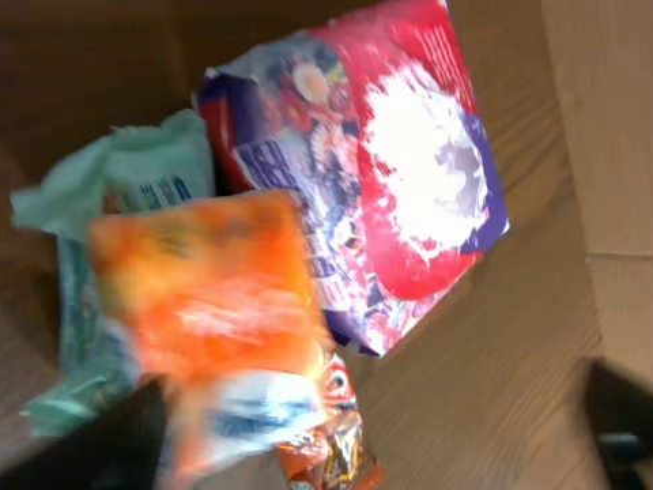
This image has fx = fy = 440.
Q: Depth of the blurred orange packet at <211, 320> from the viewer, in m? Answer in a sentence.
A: The camera sees the blurred orange packet at <211, 320> at a depth of 0.125 meters.
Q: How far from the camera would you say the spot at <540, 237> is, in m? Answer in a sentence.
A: The spot at <540, 237> sits 0.367 meters from the camera.
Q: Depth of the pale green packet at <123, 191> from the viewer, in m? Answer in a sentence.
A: In this image, the depth of the pale green packet at <123, 191> is roughly 0.140 meters.
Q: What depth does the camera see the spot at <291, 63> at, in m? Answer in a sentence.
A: The spot at <291, 63> appears at a camera distance of 0.160 meters.
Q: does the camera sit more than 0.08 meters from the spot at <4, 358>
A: yes
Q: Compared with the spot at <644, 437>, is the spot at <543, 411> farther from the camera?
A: yes
